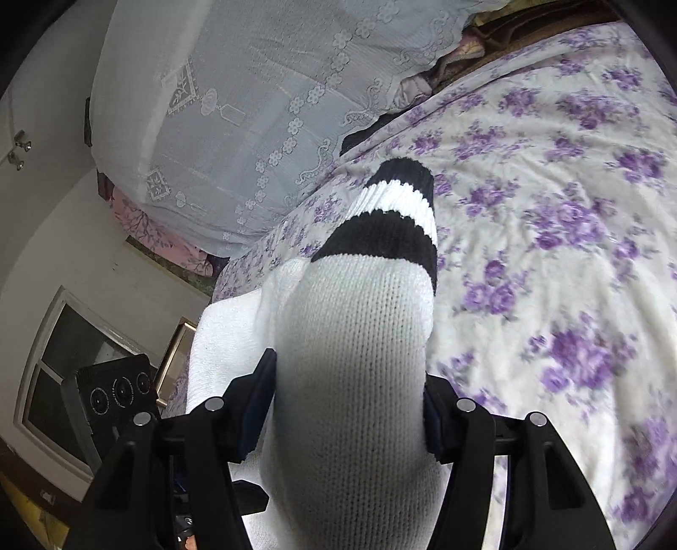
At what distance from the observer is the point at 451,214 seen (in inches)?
9.06

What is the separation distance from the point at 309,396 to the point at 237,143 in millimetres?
796

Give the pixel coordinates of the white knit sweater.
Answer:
[350,346]

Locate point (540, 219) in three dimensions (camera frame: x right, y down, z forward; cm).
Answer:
(14.1, -4.8, 13.9)

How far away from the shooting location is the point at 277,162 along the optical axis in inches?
27.18

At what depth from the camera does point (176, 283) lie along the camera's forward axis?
1623 millimetres

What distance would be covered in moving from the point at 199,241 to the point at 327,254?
1214mm

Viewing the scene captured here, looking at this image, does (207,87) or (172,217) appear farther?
(172,217)

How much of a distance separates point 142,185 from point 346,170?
93.0 cm

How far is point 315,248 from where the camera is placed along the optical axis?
0.463m

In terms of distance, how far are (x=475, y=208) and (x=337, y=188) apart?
1.182ft

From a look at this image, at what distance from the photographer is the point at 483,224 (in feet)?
0.606

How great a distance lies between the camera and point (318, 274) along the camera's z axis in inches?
4.27

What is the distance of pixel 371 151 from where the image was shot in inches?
17.88

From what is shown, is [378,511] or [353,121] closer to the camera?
[378,511]

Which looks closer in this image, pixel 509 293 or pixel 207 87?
pixel 509 293

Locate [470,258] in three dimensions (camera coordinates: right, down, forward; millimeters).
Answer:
(99, -23, 181)

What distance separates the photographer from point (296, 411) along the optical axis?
0.286 feet
